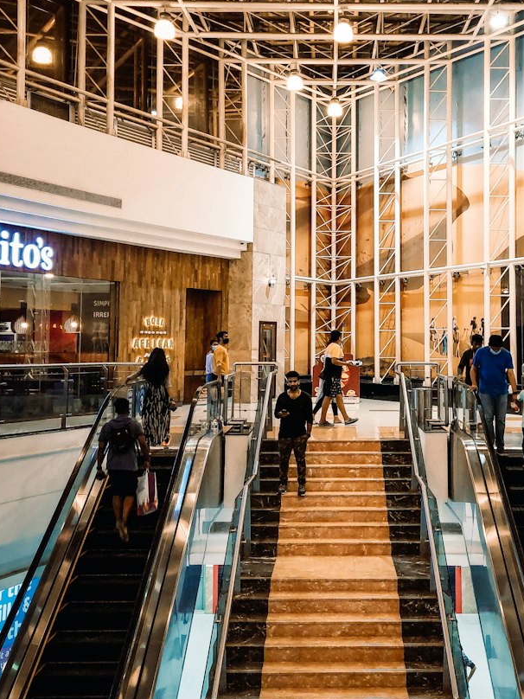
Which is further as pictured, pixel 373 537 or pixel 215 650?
pixel 373 537

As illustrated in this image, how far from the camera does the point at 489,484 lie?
26.3ft

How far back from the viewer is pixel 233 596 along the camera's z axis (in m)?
8.45

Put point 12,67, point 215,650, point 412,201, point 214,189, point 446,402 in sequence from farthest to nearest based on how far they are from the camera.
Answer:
point 412,201 → point 214,189 → point 12,67 → point 446,402 → point 215,650

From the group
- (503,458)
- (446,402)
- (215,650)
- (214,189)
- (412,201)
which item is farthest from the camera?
(412,201)

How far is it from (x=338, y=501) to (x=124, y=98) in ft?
38.0

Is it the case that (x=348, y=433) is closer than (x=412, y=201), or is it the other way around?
(x=348, y=433)

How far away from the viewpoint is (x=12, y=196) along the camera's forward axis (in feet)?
43.8

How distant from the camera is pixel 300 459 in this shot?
33.1 ft

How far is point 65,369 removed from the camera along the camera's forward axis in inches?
446

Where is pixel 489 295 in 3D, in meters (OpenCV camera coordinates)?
(6.02, -1.43, 18.72)

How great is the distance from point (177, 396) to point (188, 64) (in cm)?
871

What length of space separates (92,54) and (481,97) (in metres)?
10.1

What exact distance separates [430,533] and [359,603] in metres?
1.24

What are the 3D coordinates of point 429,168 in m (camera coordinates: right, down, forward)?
(4.90, -5.31, 20.71)

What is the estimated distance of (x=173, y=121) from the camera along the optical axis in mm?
18416

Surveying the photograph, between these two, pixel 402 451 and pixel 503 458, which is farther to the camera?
pixel 402 451

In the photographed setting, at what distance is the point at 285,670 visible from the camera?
25.1 feet

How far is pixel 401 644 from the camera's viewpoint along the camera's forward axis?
7813 mm

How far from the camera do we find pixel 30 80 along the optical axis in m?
15.0

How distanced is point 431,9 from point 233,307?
8.73 meters

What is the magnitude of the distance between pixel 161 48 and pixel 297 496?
500 inches

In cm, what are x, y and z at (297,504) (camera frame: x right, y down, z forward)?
(50, 212, 1012)
